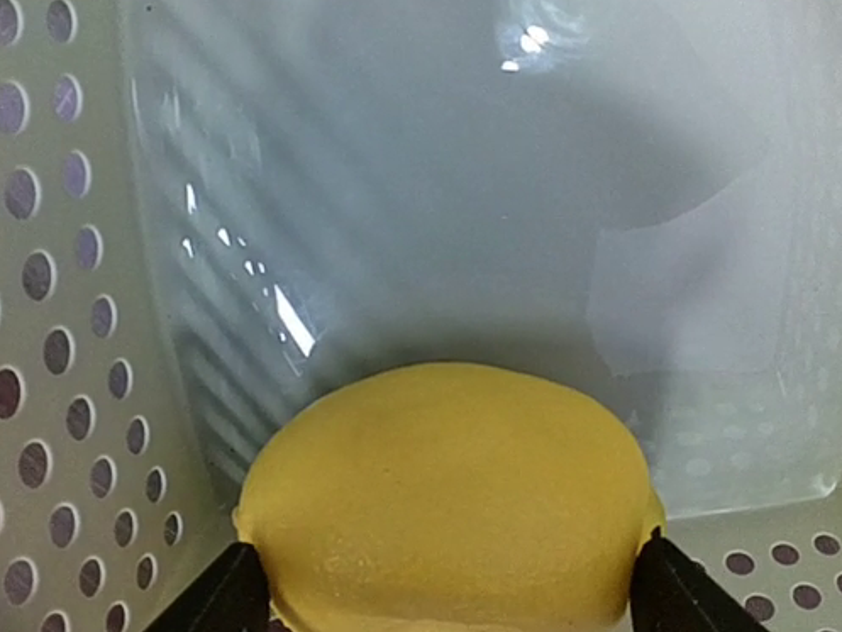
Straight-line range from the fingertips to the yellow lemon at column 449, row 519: 0.017 m.
